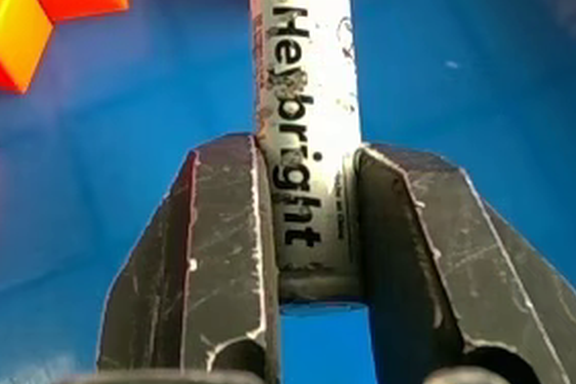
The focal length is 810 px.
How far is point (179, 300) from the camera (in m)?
0.070
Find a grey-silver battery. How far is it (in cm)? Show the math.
Pixel: (304, 54)
Edges: (257, 129), (359, 124)
Span in pixels = sqrt((359 - 257)^2 + (129 - 124)^2) = 102 px
Physical span ≈ 1.3 cm
Depth = focal length * physical span / span in pixels = 810 * 1.3 / 102 = 10.3 cm
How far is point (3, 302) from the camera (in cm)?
13.4
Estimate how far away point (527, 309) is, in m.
0.069
